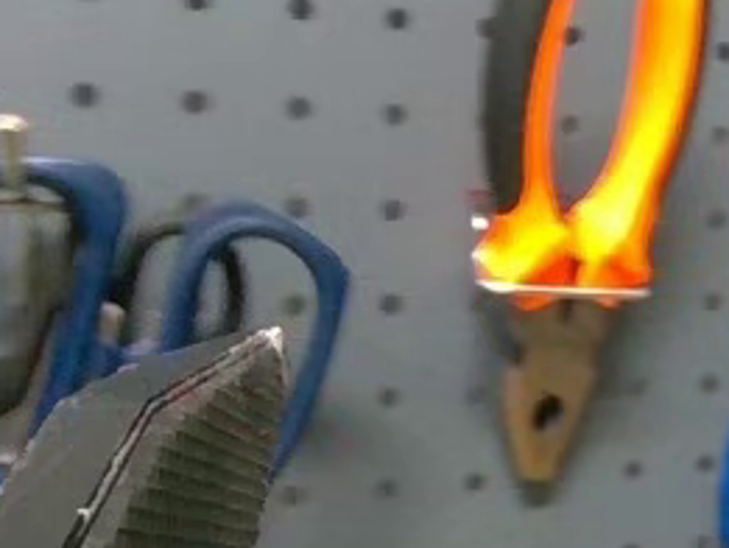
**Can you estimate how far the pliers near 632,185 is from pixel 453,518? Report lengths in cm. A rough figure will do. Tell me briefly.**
Straight-line distance, pixel 453,518 to the pliers near 632,185: 11 centimeters.

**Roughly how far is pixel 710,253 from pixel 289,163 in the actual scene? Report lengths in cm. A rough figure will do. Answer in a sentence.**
Measured point to point, pixel 710,253 and pixel 289,163 are 13 centimeters apart.

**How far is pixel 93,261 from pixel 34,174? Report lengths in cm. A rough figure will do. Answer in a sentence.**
Going straight from pixel 93,261 to pixel 34,174 covers 2 centimeters.

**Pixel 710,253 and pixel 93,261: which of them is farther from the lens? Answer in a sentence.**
Between pixel 93,261 and pixel 710,253, the one that lies farther from the camera is pixel 710,253.

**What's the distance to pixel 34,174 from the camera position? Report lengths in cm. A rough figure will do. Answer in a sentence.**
From where the picture was taken, pixel 34,174 is about 23 centimeters away.

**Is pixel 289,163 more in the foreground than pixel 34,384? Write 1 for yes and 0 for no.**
0

